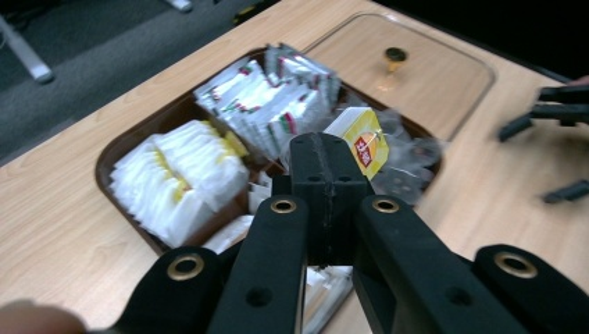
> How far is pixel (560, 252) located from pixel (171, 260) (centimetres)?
38.3
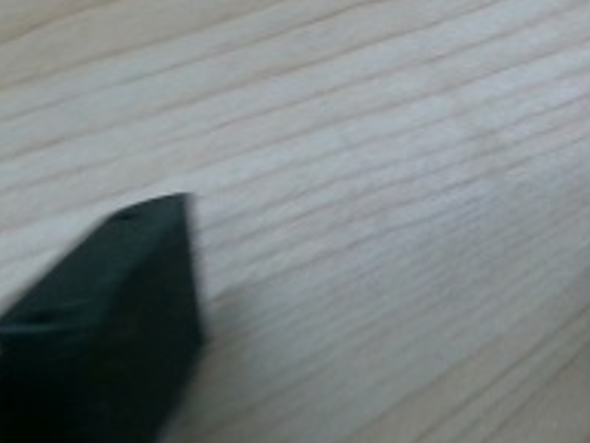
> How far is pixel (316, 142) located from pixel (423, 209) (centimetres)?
2.8
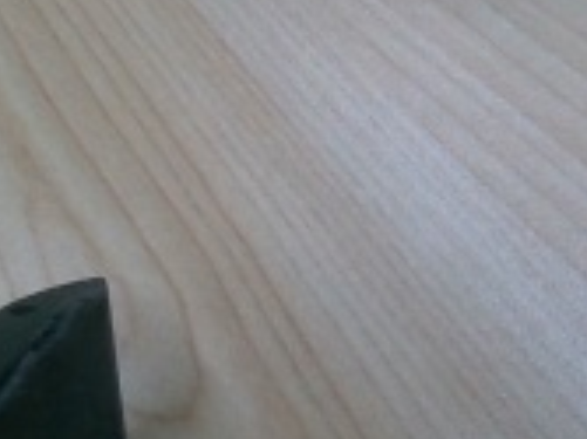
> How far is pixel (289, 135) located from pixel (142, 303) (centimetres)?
3.5
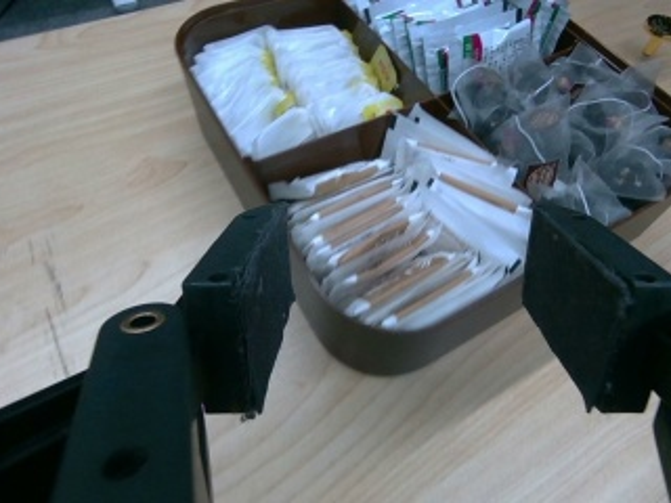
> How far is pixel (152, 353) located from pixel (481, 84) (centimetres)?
24.8
